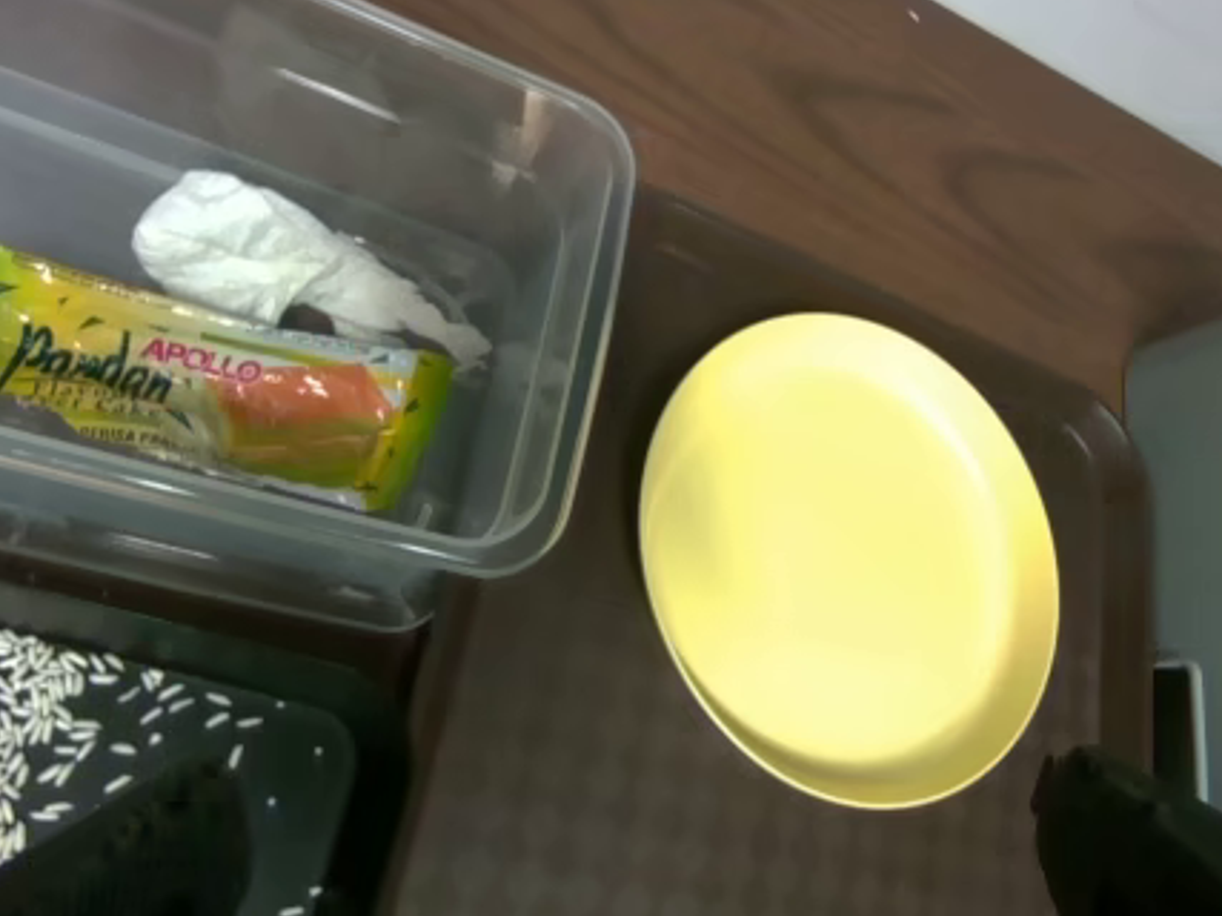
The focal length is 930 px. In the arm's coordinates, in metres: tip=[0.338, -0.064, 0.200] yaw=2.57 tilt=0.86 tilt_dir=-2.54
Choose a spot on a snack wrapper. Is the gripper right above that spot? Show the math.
Snack wrapper: pixel (207, 387)
Where the gripper would land: (351, 781)
Gap right in the picture ≈ -0.054 m
Gap up in the picture ≈ 0.109 m
Picture right, in the arm's axes = (cos(yaw), sin(yaw)) = (cos(2.57), sin(2.57)) = (-0.841, 0.541)
Picture up, in the arm's axes = (-sin(yaw), cos(yaw)) = (-0.541, -0.841)
Move = gap right × picture right + gap up × picture up = -0.054 × (-0.841, 0.541) + 0.109 × (-0.541, -0.841) = (-0.014, -0.121) m
New position = tip + move = (0.338, -0.064) + (-0.014, -0.121) = (0.324, -0.185) m
Distance to move = √((-0.014)² + (-0.121)²) = 0.122 m
Lined up (within 0.02 m)? 0.122 ≥ 0.02, so no
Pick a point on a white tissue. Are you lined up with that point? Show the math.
White tissue: pixel (238, 253)
Where the gripper would land: (351, 781)
Gap right in the picture ≈ -0.051 m
Gap up in the picture ≈ 0.146 m
Picture right, in the arm's axes = (cos(yaw), sin(yaw)) = (cos(2.57), sin(2.57)) = (-0.841, 0.541)
Picture up, in the arm's axes = (-sin(yaw), cos(yaw)) = (-0.541, -0.841)
Move = gap right × picture right + gap up × picture up = -0.051 × (-0.841, 0.541) + 0.146 × (-0.541, -0.841) = (-0.036, -0.150) m
New position = tip + move = (0.338, -0.064) + (-0.036, -0.150) = (0.302, -0.214) m
Distance to move = √((-0.036)² + (-0.150)²) = 0.154 m
Lined up (within 0.02 m)? 0.154 ≥ 0.02, so no
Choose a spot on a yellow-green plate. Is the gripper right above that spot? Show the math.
Yellow-green plate: pixel (848, 553)
Where the gripper would land: (351, 781)
Gap right in the picture ≈ 0.180 m
Gap up in the picture ≈ 0.086 m
Picture right, in the arm's axes = (cos(yaw), sin(yaw)) = (cos(2.57), sin(2.57)) = (-0.841, 0.541)
Picture up, in the arm's axes = (-sin(yaw), cos(yaw)) = (-0.541, -0.841)
Move = gap right × picture right + gap up × picture up = 0.180 × (-0.841, 0.541) + 0.086 × (-0.541, -0.841) = (-0.198, 0.025) m
New position = tip + move = (0.338, -0.064) + (-0.198, 0.025) = (0.140, -0.039) m
Distance to move = √((-0.198)² + 0.025²) = 0.200 m
Lined up (within 0.02 m)? 0.200 ≥ 0.02, so no
